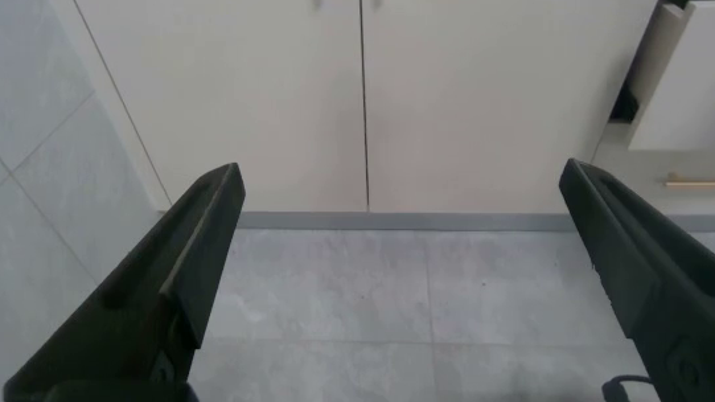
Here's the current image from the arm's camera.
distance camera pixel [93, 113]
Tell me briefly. Approximately 73.2 centimeters.
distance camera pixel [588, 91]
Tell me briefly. Approximately 69.5 centimeters.
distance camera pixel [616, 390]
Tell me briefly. Approximately 71.9 centimeters.
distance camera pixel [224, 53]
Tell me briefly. Approximately 67.9 centimeters.
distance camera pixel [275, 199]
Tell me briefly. Approximately 90.2 centimeters.
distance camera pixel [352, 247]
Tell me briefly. Approximately 99.5 centimeters.
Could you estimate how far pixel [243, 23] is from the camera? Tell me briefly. 64.4 centimeters, roughly.
